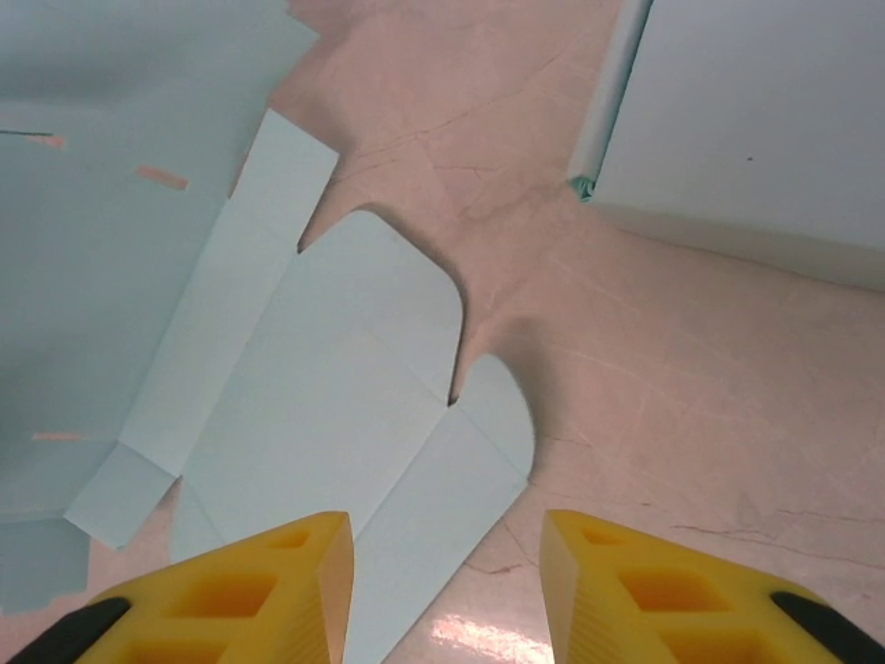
Distance from the end of the fingers to the box near 318,374, please. Give it in cm. Leave out the unit.
15.5
